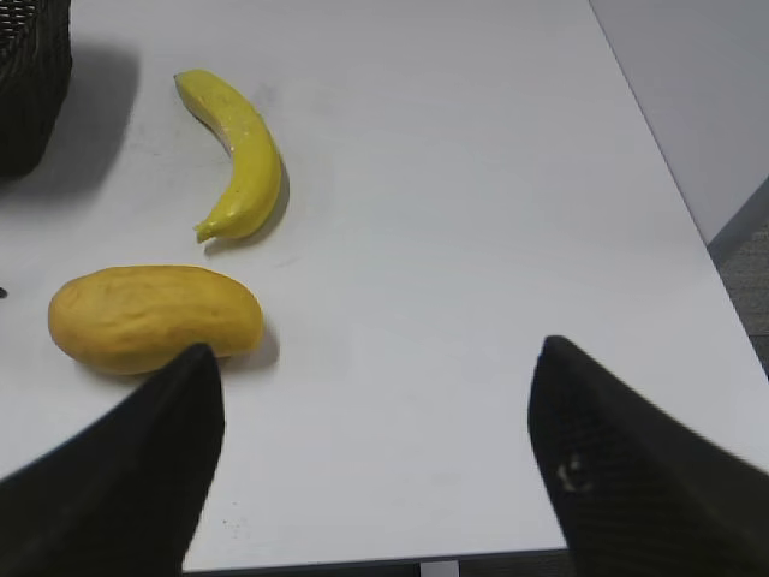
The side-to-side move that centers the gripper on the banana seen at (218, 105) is one hundred sixteen millimetres left.
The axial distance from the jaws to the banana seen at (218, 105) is three hundred sixty millimetres.
